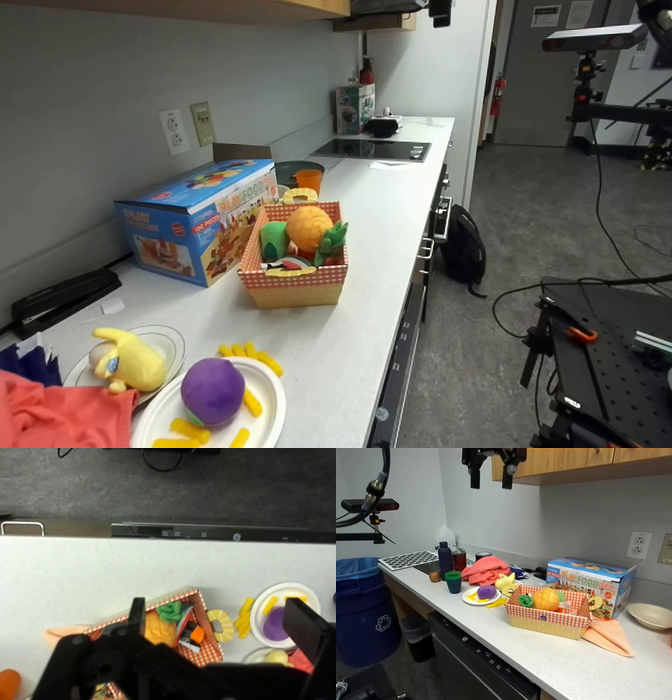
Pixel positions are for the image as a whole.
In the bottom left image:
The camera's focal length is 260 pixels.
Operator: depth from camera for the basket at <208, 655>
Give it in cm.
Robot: 57.1 cm
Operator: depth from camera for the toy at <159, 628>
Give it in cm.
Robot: 50.1 cm
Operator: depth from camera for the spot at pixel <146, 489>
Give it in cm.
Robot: 146.4 cm
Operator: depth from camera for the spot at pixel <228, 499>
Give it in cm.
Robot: 148.5 cm
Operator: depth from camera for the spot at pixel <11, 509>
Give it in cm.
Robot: 147.6 cm
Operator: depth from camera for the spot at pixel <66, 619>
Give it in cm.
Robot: 62.7 cm
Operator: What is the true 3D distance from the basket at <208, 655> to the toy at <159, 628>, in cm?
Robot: 14.8 cm
